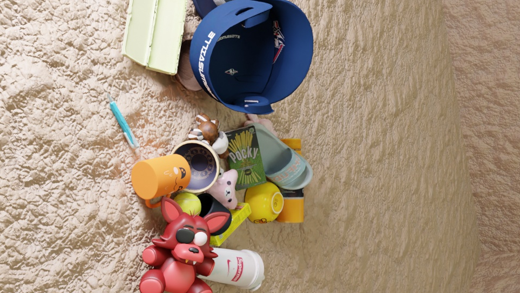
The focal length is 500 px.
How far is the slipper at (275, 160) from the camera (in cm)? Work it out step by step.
Edge pixels: (245, 123), (312, 179)
Physical span across the view ≈ 22.4 cm
Span in pixels = √((312 − 245)² + (179 − 123)²) = 87 px
Depth = focal length × physical span ÷ span in pixels = 500 × 22.4 ÷ 87 = 128.7 cm
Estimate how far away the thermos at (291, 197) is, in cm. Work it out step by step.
Edge pixels: (290, 138), (290, 223)
Physical span across the view ≈ 23.6 cm
Span in pixels = 223 − 138 = 85 px
Depth = focal length × physical span ÷ span in pixels = 500 × 23.6 ÷ 85 = 138.8 cm
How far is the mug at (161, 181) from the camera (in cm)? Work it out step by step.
Edge pixels: (135, 193), (185, 159)
Physical span across the view ≈ 12.3 cm
Span in pixels = √((185 − 135)² + (193 − 159)²) = 60 px
Depth = focal length × physical span ÷ span in pixels = 500 × 12.3 ÷ 60 = 102.5 cm
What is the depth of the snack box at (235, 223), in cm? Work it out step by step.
Edge pixels: (248, 204), (210, 243)
Physical span across the view ≈ 13.4 cm
Span in pixels = √((248 − 210)² + (243 − 204)²) = 54 px
Depth = focal length × physical span ÷ span in pixels = 500 × 13.4 ÷ 54 = 124.1 cm
